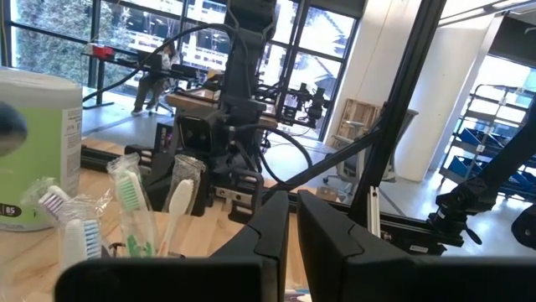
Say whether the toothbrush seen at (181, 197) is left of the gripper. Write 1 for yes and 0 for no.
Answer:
1
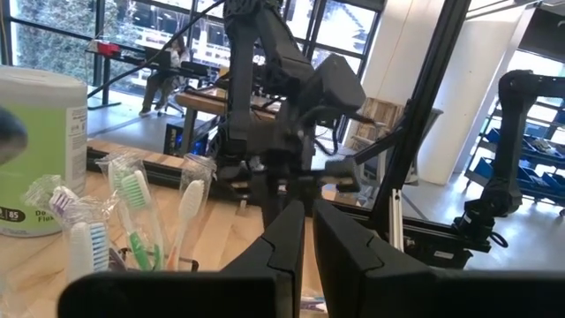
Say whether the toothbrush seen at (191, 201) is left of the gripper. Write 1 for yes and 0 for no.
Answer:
1
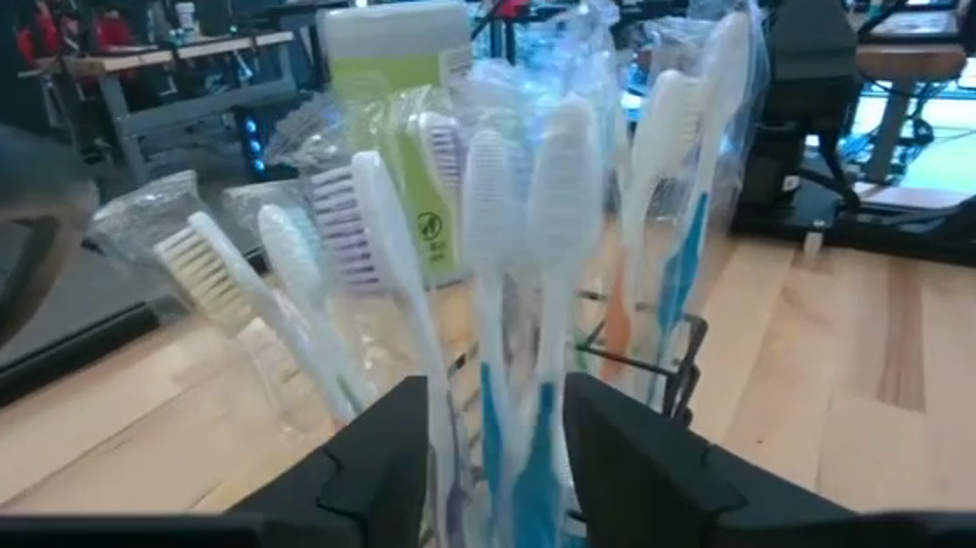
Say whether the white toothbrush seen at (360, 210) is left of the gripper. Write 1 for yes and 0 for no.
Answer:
1
